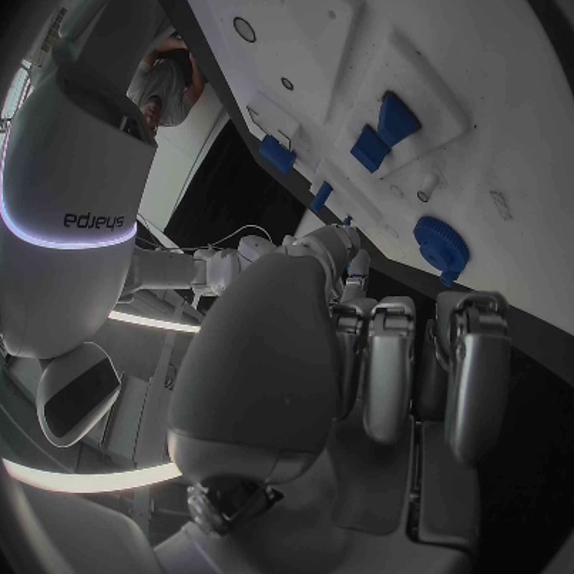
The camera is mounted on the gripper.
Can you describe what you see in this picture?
I see a robot with grey mechanical fingers and a glowing light ring beside a white surface holding several blue parts, with a person in the background.
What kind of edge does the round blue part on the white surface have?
It has a ridged, toothed edge.
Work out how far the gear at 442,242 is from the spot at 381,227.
145 mm
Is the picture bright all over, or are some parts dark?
Some parts are dark, with the brightest spots being the glowing light strips.
